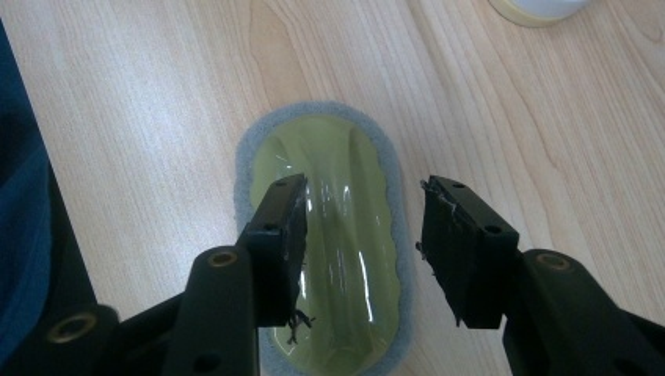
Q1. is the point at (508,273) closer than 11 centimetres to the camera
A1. Yep.

